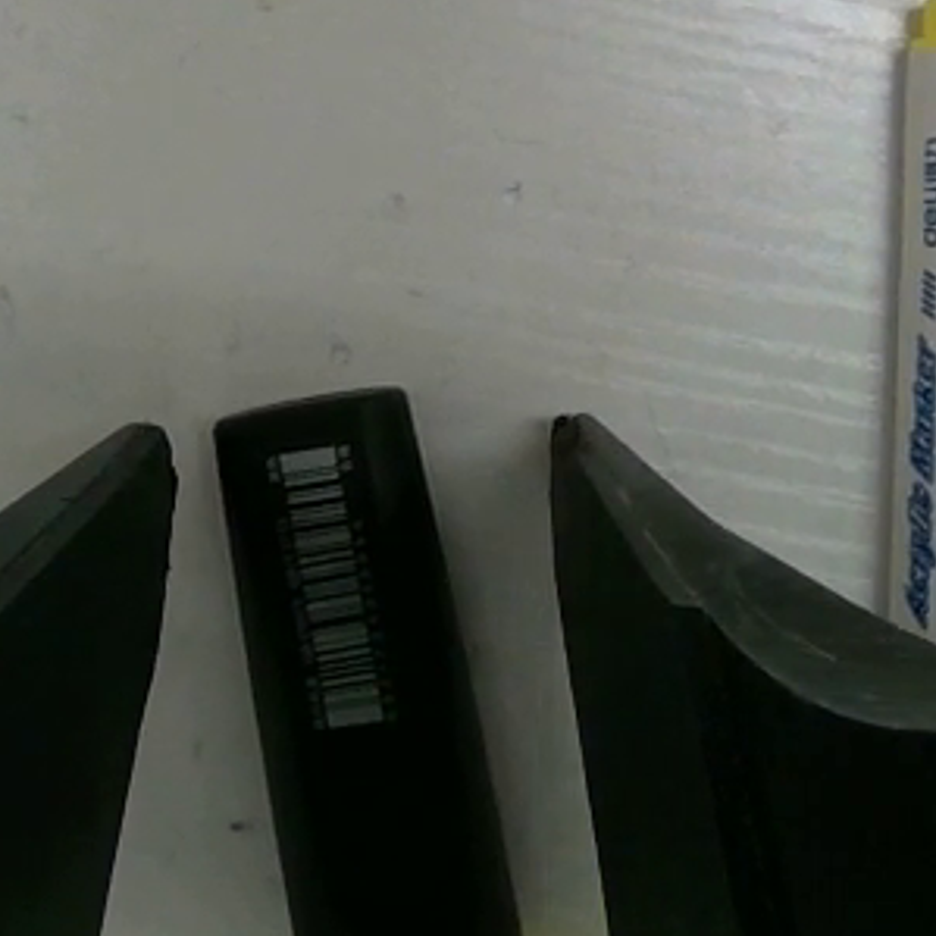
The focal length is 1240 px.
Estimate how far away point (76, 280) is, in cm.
15.7
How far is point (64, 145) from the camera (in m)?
0.16
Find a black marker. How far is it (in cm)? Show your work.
Pixel: (402, 903)
Opposite edges: (263, 741), (473, 704)
Apparent size = √((473 - 263)² + (741 - 704)²) = 213 px
True size ≈ 2.5 cm
Depth = focal length × true size / apparent size = 1240 × 2.5 / 213 = 14.6 cm
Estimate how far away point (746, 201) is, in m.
0.15
